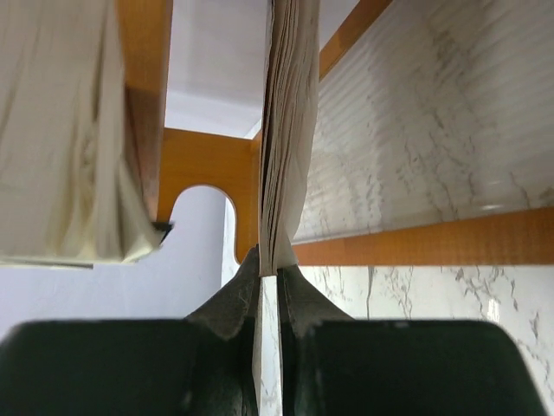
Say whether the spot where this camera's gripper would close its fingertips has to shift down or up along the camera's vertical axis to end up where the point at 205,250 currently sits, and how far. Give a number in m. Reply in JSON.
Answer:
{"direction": "down", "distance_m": 0.080}

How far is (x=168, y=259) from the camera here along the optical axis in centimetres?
80.2

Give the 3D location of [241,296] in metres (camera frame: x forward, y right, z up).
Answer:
(0.092, -0.009, -0.024)

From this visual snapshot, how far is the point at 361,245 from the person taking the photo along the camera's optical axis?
0.707 ft

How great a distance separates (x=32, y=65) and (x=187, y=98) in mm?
439

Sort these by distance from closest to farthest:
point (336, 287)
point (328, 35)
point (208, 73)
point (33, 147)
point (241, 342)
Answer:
point (241, 342)
point (33, 147)
point (336, 287)
point (328, 35)
point (208, 73)

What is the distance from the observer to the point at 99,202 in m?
0.079

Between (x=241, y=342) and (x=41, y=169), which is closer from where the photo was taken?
(x=241, y=342)

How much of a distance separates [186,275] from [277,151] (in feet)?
2.452

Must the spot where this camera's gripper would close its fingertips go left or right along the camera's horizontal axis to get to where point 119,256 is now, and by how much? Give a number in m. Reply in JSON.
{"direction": "left", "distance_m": 0.036}

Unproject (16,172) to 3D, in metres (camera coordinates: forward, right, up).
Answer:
(0.074, -0.057, 0.008)

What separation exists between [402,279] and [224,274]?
22.68 inches

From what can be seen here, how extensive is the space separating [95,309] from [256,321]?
31.66 inches

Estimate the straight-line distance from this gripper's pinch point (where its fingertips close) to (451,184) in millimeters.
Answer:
107

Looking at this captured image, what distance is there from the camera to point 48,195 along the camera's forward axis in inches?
2.96

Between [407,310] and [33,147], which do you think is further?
[407,310]

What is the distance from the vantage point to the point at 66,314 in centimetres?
72.8

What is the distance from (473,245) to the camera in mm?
139

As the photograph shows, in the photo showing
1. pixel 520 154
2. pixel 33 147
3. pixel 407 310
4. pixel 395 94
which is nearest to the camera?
pixel 33 147

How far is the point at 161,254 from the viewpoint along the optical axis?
0.797 m

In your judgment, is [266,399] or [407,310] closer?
[407,310]

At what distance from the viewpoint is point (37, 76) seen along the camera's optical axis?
77 millimetres

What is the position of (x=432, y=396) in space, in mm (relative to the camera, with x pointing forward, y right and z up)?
(29, 14, -17)

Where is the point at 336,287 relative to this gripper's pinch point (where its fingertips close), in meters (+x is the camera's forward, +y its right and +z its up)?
(0.142, 0.054, -0.047)

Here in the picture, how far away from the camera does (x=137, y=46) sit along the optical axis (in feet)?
0.245

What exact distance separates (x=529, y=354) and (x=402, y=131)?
5.52 inches

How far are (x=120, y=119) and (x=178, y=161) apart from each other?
1.319 feet
